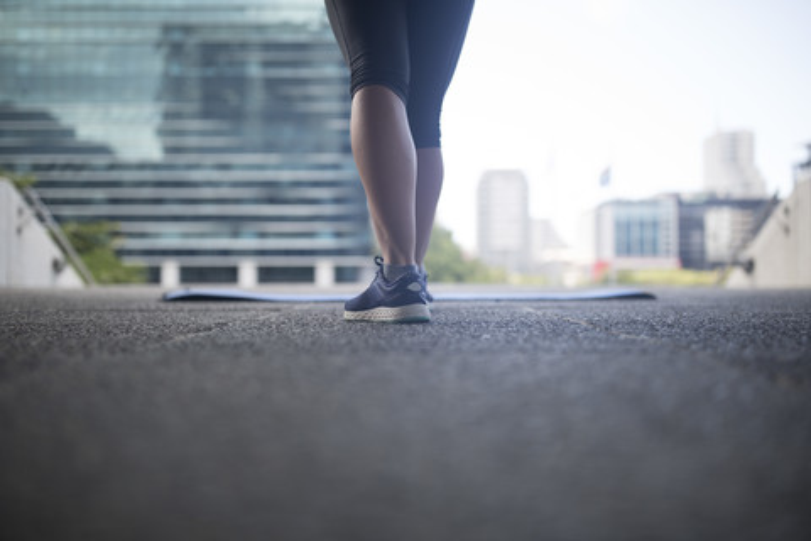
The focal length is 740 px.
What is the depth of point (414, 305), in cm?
132.7
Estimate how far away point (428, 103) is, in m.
1.615
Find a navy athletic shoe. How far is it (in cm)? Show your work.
Location: (391, 300)
Edges: (345, 306), (424, 295)
Apparent size = √((424 − 345)² + (306 − 295)²) = 80 px
True size ≈ 14.5 cm
Distance = focal length × true size / apparent size = 740 × 14.5 / 80 = 134.1 cm
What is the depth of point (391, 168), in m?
1.323
